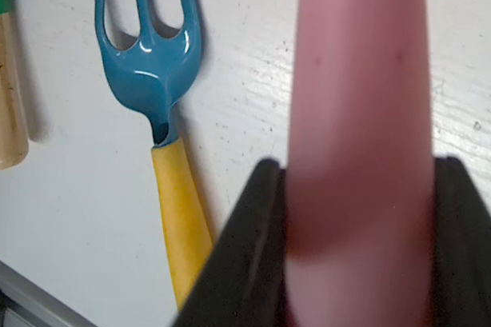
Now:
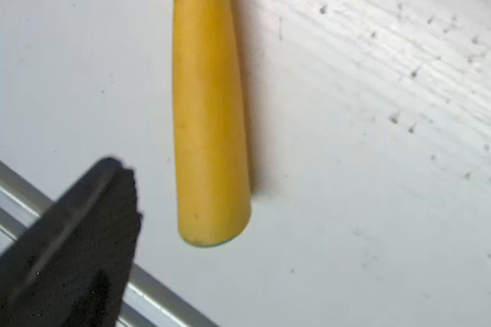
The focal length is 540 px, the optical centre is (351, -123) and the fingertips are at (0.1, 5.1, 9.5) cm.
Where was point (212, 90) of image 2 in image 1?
[188, 247]
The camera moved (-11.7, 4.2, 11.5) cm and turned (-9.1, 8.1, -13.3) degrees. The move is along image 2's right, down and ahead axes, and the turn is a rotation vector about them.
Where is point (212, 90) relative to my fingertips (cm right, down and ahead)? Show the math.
Same point in image 1: (188, 247)
Lens distortion: small
Corrected for the turn = (188, 247) rotated by (9.1, -8.1, 13.3) degrees = (48, 98)
Disparity in x = 48 - 212 = -164 px
Pixels from centre = 48 - 351 = -303 px
Depth = (focal length * move right - pixels from centre * move ahead) / disparity = (540 * (-11.7) - (-303) * 11.5) / (-164) = (-6318 - (-3484.5)) / (-164) = -2833.5 / (-164) = 17.3 cm
Right of the camera: about -4.5 cm
Down from the camera: about 6.4 cm
Offset = (right, down, depth) - fingertips = (-4.5, 6.4, 17.3) - (0.1, 5.1, 9.5) = (-4.6, 1.3, 7.8) cm
Between the fingers? no
